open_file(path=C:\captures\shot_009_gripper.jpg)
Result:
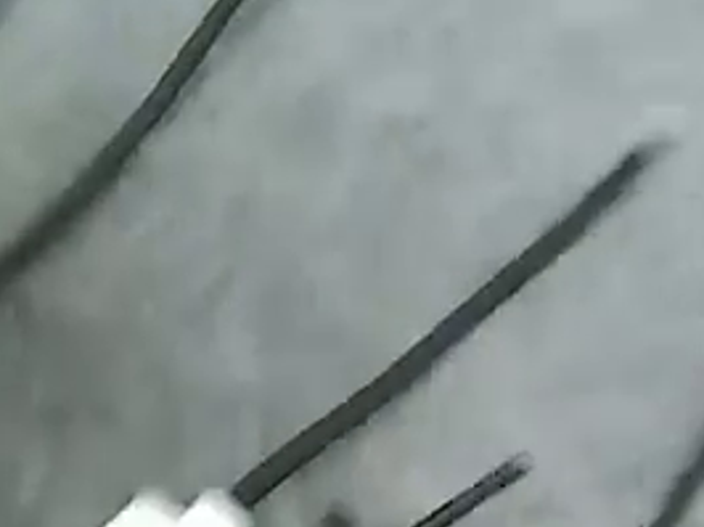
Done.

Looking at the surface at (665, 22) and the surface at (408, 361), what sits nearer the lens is the surface at (408, 361).
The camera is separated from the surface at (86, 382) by 9.6 in.
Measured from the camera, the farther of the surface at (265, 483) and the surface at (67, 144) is the surface at (67, 144).
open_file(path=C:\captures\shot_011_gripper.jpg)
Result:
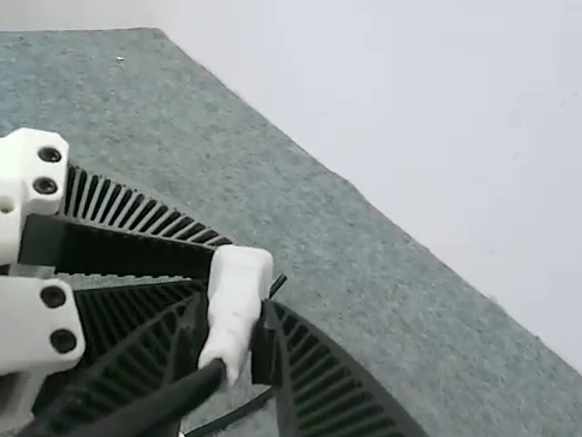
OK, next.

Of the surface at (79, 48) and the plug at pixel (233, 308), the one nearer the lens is the plug at pixel (233, 308).
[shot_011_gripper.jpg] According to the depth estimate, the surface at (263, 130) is 24.5 in from the camera.
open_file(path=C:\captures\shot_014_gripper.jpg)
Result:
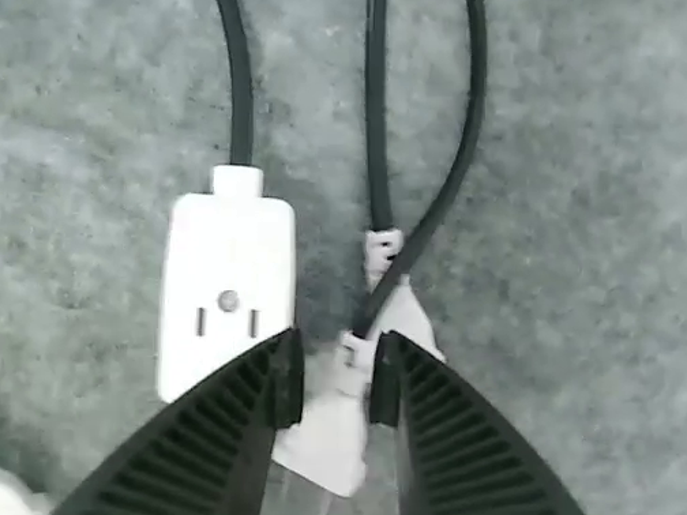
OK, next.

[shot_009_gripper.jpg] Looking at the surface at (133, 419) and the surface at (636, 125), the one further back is the surface at (636, 125).
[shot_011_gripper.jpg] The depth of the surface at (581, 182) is 17.4 in.
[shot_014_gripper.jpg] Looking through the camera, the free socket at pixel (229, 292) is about 5.7 in away.
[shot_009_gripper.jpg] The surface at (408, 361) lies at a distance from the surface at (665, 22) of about 4.7 in.
